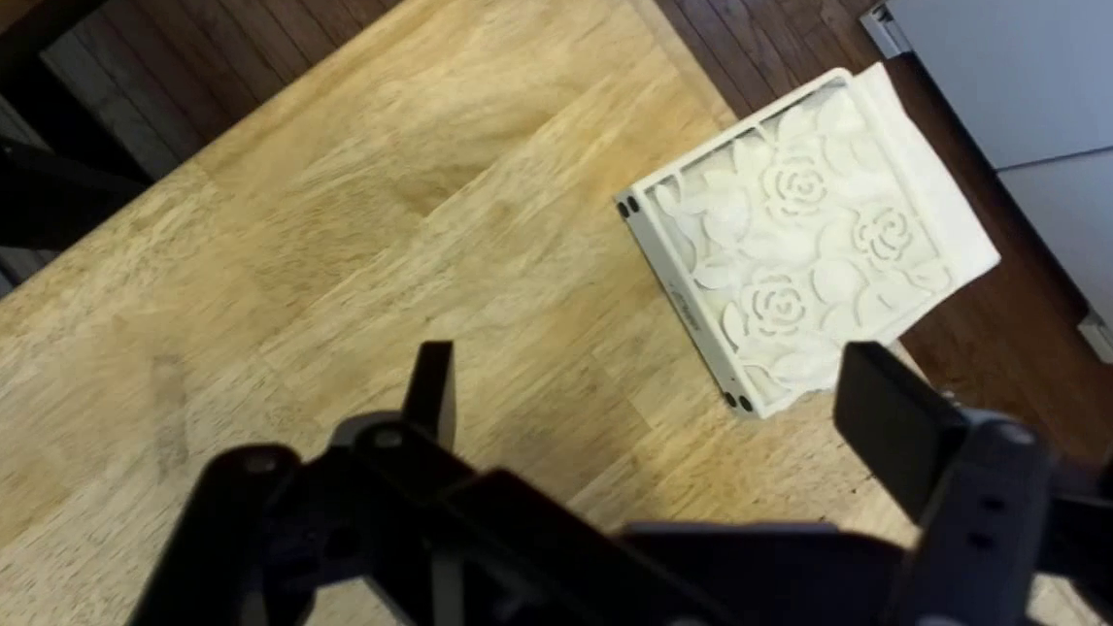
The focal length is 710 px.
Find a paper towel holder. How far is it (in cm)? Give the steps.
Position in the image: (789, 247)
Edges: (680, 316), (942, 163)
Apparent size = sqrt((942 - 680)^2 + (316 - 163)^2) = 303 px
Actual size: about 19.1 cm
Depth = focal length * actual size / apparent size = 710 * 19.1 / 303 = 44.8 cm
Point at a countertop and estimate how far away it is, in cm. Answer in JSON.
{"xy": [393, 210], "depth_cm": 42.4}
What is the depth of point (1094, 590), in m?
0.113
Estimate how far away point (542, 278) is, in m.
0.437
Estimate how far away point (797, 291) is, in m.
0.418
